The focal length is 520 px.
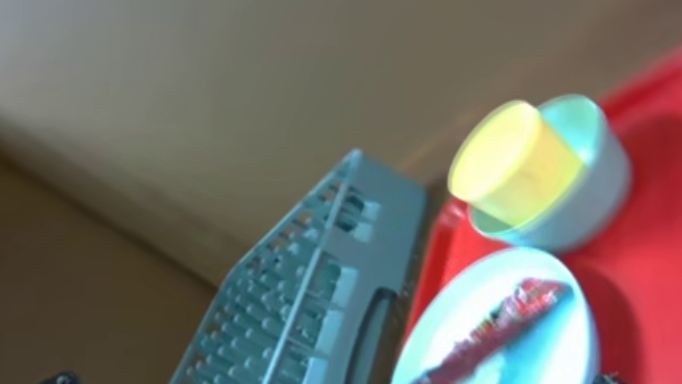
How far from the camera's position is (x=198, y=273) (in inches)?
43.12

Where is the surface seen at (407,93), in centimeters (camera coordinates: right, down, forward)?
(8.8, -13.1, 69.7)

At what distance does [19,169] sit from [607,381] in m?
1.149

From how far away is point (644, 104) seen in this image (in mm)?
380

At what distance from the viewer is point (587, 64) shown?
0.487 metres

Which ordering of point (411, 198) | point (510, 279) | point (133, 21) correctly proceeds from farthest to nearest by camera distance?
1. point (133, 21)
2. point (411, 198)
3. point (510, 279)

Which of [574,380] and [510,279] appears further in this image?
[510,279]

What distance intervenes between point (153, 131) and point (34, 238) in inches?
12.58

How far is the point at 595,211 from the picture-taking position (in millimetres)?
332

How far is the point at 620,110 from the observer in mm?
395

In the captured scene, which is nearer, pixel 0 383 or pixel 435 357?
pixel 435 357

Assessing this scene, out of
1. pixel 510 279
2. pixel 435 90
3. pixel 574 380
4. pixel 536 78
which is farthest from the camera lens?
pixel 435 90

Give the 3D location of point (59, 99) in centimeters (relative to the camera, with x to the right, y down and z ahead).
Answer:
(-50.4, -16.5, 92.3)

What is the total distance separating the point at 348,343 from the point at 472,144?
9.00 inches

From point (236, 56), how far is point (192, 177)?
33.6cm

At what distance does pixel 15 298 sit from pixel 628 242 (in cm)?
96.5

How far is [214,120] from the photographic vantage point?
0.848m

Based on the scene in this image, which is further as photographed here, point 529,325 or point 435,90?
point 435,90

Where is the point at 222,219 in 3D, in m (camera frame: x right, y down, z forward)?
(-0.246, 0.057, 1.072)

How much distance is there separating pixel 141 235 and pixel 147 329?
200 mm

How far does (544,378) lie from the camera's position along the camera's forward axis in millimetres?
312

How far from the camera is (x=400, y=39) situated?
0.639 m

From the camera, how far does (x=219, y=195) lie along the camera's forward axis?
100.8cm
